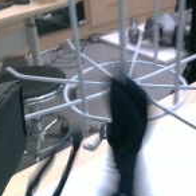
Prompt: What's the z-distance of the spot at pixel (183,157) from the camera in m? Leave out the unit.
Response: 0.5

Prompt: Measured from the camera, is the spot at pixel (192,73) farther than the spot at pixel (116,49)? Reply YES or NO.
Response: NO

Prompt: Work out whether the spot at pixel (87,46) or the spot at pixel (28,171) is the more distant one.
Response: spot at pixel (87,46)

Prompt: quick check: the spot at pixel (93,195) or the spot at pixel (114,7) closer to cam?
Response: spot at pixel (93,195)

